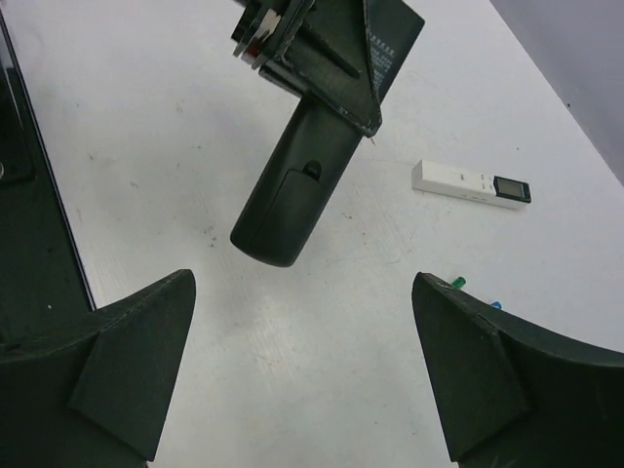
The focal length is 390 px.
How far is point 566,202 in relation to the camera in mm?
523

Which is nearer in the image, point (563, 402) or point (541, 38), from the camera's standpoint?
point (563, 402)

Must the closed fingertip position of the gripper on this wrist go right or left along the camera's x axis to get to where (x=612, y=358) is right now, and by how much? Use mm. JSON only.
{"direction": "right", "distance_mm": 56}

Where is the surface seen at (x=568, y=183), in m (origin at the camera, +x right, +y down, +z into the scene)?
(0.366, -0.069, 0.536)

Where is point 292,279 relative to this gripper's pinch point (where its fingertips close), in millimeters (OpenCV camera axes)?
(-14, 28, 241)

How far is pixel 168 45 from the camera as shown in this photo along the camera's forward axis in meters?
0.460

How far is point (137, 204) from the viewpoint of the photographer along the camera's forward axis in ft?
1.249

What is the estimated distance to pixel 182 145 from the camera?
1.364 ft

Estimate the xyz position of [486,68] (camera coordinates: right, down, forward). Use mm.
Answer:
(270, -252, 584)

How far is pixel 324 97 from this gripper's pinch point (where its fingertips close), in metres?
0.120

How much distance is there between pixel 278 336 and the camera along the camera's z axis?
0.366 m

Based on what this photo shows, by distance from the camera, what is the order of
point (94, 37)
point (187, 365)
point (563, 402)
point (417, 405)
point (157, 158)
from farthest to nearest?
1. point (94, 37)
2. point (157, 158)
3. point (417, 405)
4. point (187, 365)
5. point (563, 402)

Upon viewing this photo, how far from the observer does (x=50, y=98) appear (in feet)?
1.310

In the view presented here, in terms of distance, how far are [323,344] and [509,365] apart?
1.008ft

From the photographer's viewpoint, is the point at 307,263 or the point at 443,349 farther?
the point at 307,263

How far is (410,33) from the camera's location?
0.234 metres

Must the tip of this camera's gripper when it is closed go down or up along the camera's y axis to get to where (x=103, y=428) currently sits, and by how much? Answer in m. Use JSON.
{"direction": "down", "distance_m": 0.024}

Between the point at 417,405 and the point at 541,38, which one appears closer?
the point at 417,405

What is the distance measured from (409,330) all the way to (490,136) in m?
0.309

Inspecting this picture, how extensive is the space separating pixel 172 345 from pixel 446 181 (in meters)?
0.400

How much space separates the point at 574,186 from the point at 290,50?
50.9 centimetres

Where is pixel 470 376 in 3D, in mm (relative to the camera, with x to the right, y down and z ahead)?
(41, 37, 97)

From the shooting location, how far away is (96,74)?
0.423 m

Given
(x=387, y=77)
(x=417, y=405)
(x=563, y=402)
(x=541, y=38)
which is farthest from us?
(x=541, y=38)

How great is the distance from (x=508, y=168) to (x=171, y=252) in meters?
0.444

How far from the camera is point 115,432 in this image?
0.088 meters

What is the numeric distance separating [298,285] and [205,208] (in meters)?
0.125
